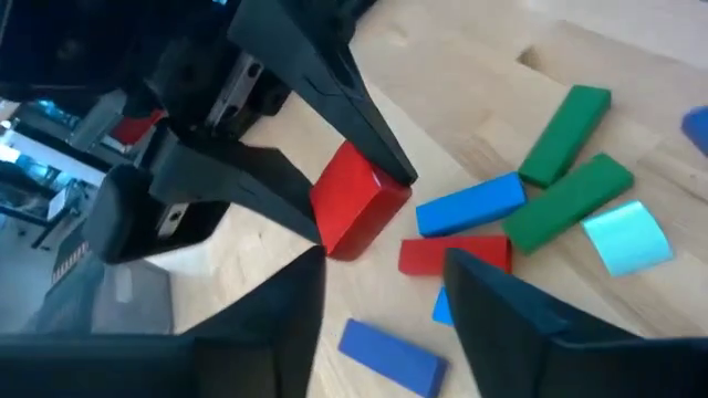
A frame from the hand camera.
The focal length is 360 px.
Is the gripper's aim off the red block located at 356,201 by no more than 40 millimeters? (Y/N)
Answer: Y.
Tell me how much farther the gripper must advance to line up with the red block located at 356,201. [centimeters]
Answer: 1.1 centimeters.
